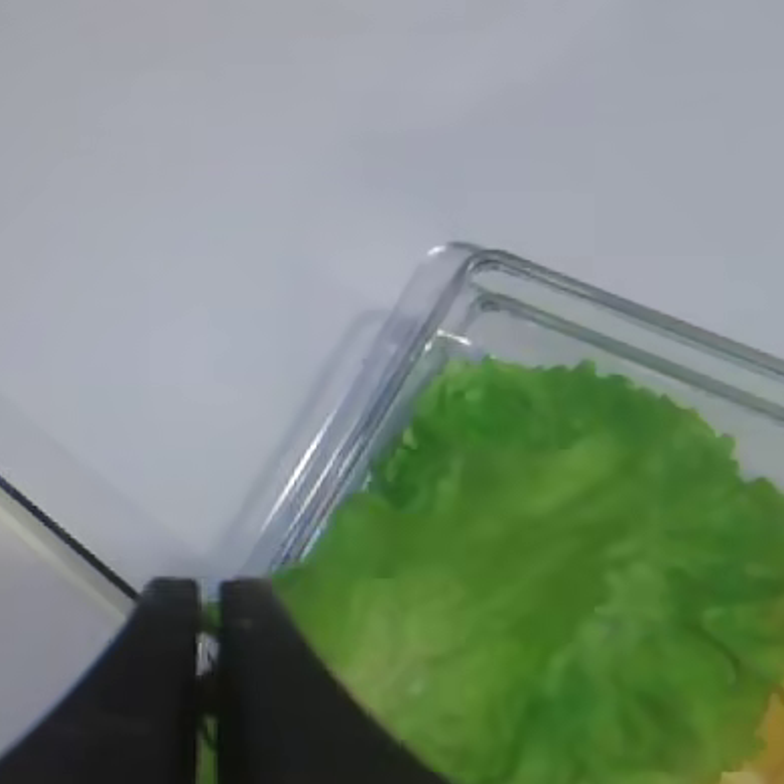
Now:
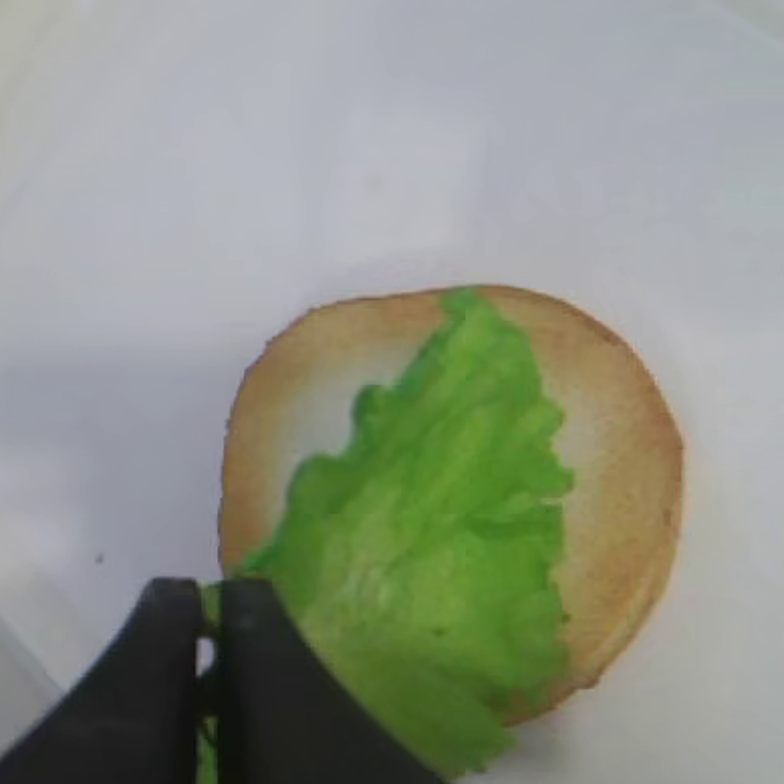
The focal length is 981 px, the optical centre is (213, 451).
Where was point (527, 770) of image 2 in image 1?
out of view
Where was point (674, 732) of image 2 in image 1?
out of view
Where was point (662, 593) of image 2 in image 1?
out of view
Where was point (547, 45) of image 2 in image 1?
hidden
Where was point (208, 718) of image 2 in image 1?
on the gripper
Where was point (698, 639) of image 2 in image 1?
out of view
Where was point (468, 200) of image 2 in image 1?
out of view
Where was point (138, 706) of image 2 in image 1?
on the gripper
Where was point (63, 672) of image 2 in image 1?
out of view
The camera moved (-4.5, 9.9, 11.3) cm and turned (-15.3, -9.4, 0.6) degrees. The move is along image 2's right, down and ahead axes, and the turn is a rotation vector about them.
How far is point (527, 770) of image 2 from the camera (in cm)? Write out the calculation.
Match in image 1: out of view, so can't triangulate
Depth by eye ~ 21.0 cm
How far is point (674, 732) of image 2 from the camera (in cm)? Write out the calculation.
Match in image 1: out of view, so can't triangulate
Depth by eye ~ 19.8 cm
